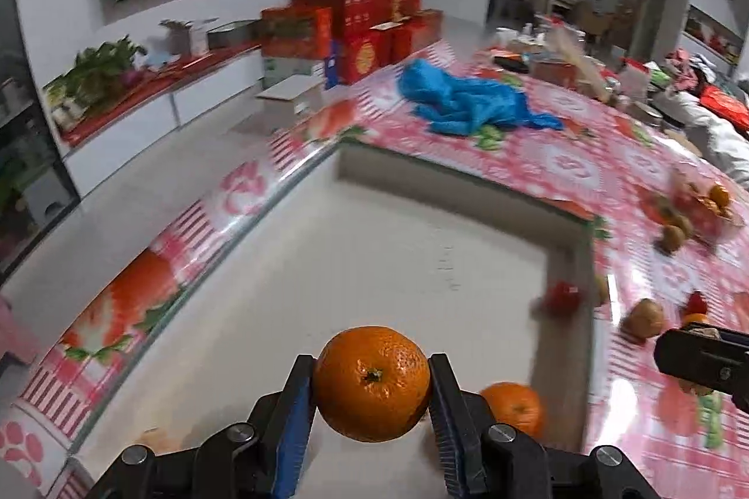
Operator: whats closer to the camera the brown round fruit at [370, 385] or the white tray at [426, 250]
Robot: brown round fruit
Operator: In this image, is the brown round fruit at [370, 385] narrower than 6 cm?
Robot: Yep
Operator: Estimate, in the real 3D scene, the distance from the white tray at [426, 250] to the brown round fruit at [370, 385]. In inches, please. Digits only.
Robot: 6.4
